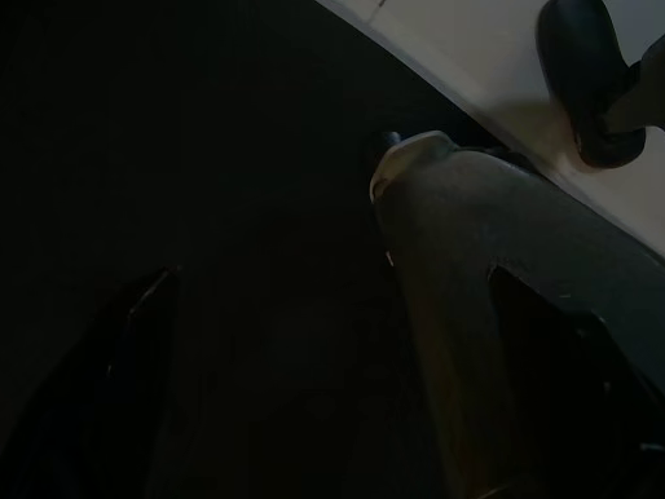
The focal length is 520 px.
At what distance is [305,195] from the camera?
1.904 ft

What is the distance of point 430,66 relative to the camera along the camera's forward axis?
1.808 ft

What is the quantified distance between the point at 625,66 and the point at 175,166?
0.487 meters

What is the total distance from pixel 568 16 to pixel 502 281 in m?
0.527

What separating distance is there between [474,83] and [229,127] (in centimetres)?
26.8

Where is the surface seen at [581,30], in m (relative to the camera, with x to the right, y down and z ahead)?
(0.252, -0.222, 0.529)

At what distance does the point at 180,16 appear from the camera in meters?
0.523

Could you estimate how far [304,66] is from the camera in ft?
1.783

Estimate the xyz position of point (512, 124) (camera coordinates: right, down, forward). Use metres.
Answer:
(0.196, -0.136, 0.570)

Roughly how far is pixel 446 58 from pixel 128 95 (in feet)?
1.127

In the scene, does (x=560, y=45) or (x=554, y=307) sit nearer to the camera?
(x=554, y=307)

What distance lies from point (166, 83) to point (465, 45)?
321 mm

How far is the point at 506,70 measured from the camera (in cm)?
55.5

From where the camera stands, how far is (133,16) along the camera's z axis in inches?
20.49

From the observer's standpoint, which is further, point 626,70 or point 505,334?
point 626,70

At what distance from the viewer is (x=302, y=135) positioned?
22.15 inches

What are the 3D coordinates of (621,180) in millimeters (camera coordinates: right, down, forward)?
(323, -78, 593)

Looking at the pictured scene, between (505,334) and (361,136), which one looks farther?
(361,136)

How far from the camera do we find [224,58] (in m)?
0.537

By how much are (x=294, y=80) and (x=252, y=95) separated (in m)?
0.047

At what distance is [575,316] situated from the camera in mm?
87
